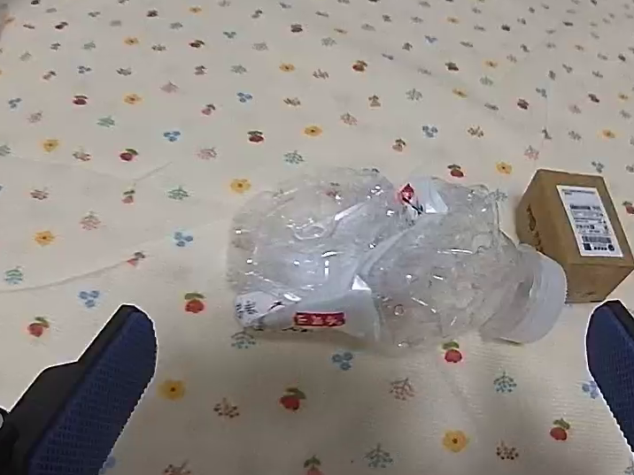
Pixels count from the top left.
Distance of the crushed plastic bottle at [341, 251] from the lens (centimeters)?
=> 15.4cm
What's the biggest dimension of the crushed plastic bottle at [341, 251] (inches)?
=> 4.5in
